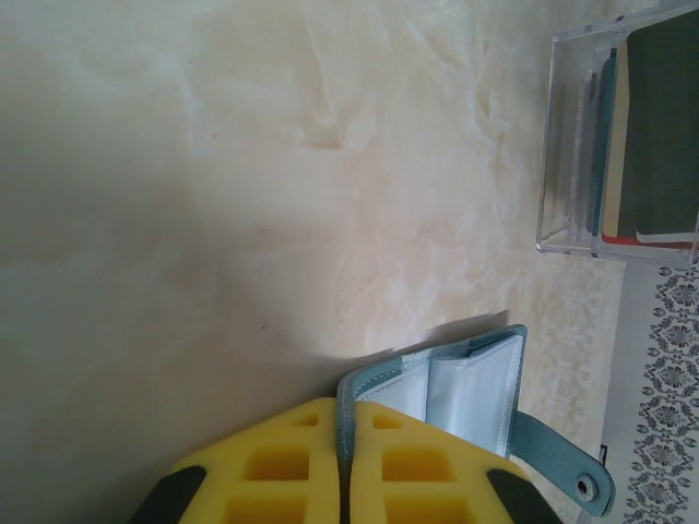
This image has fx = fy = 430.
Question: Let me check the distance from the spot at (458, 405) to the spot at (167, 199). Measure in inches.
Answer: 4.5in

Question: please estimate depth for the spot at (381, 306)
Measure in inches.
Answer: 4.5in

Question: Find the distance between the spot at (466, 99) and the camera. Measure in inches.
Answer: 5.5in

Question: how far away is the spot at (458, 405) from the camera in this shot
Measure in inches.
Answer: 5.6in

